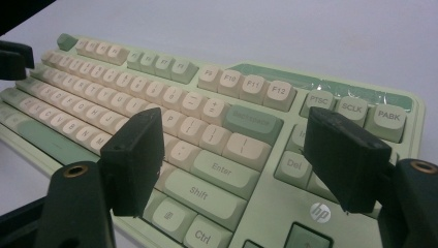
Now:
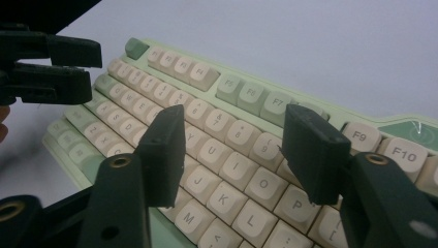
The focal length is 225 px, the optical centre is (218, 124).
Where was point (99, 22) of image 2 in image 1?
[37, 29]
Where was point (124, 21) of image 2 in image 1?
[61, 27]
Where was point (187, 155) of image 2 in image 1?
[103, 106]
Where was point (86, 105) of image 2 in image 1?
[21, 88]
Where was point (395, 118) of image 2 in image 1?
[234, 63]
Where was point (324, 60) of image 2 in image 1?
[214, 41]
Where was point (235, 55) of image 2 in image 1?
[152, 44]
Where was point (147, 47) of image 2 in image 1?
[76, 40]
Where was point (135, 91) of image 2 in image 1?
[66, 72]
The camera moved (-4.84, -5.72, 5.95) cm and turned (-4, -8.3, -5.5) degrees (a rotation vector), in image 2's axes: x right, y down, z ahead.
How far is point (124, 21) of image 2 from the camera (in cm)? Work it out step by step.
Same point in image 1: (61, 27)
Lens distortion: small
Without the rotation = (61, 27) rotated by (4, 8.3, 5.5) degrees = (111, 4)
Shift in y = 4 - 21 = -17 px
Pixels from centre = 4 - 124 = -120 px
Depth = (focal length * move down - pixels from centre * move ahead) / shift = (225 * (-5.72) - (-120) * 5.95) / (-17) = (-1287 - (-714)) / (-17) = -573 / (-17) = 33.7 cm
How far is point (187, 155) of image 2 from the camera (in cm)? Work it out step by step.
Same point in image 1: (103, 106)
Lens distortion: small
Without the rotation = (103, 106) rotated by (4, 8.3, 5.5) degrees = (143, 83)
Shift in y = 83 - 155 = -72 px
Pixels from centre = 83 - 124 = -41 px
Depth = (focal length * move down - pixels from centre * move ahead) / shift = (225 * (-5.72) - (-41) * 5.95) / (-72) = (-1287 - (-243.95)) / (-72) = -1043.05 / (-72) = 14.5 cm
